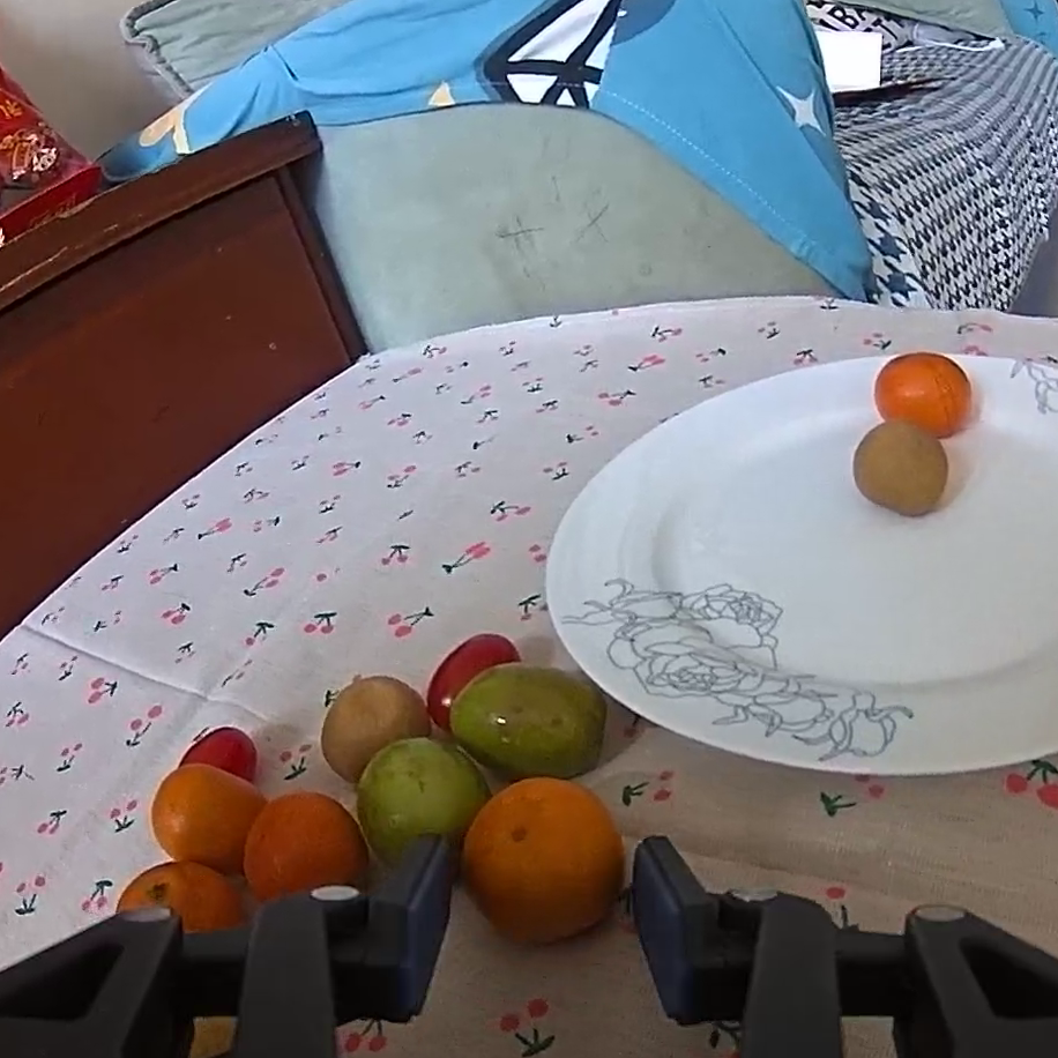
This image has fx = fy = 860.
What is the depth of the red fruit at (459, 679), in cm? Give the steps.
True size ≈ 2.8 cm
Edges: (428, 711), (503, 636)
Size in the image = √((503 − 428)² + (711 − 636)²) = 106 px
Depth = focal length × true size ÷ size in the image = 860 × 2.8 ÷ 106 = 22.7 cm
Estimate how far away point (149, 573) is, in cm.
36.3
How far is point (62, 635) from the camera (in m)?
0.344
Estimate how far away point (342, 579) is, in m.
0.302
